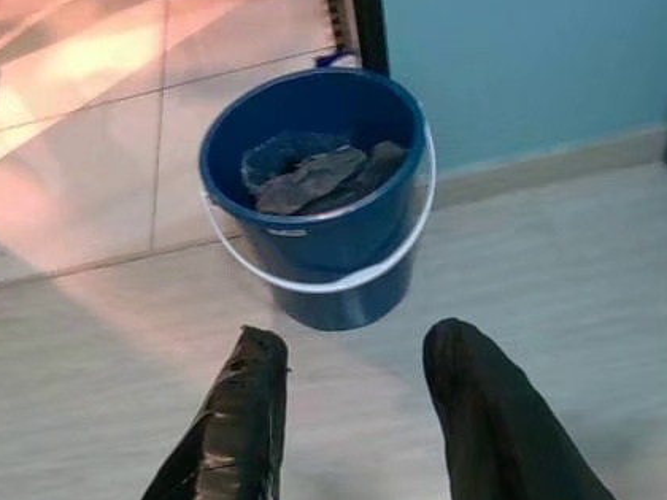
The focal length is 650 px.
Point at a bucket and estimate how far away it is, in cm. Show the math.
Pixel: (337, 269)
Edges: (318, 70), (318, 329)
Apparent span = 329 - 70 = 259 px
Actual span ~ 36.4 cm
Depth = focal length * actual span / apparent span = 650 * 36.4 / 259 = 91.4 cm
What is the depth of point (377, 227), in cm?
78.8
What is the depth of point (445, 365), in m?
0.093
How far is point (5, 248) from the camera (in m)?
1.250
